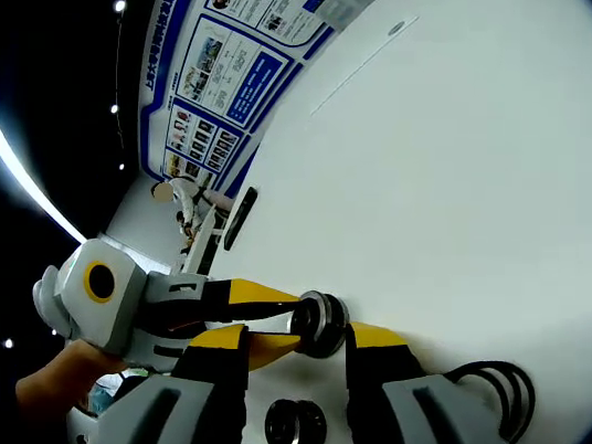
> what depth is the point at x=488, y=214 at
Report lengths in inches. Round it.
3 inches
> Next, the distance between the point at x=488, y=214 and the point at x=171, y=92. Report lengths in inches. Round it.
124 inches
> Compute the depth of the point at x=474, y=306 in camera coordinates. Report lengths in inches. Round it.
3 inches
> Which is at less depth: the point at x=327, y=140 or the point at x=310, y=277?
the point at x=310, y=277
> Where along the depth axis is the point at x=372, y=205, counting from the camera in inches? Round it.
6 inches
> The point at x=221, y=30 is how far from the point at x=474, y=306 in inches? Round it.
98 inches
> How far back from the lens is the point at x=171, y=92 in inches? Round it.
89 inches
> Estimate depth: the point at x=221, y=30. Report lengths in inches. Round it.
62 inches
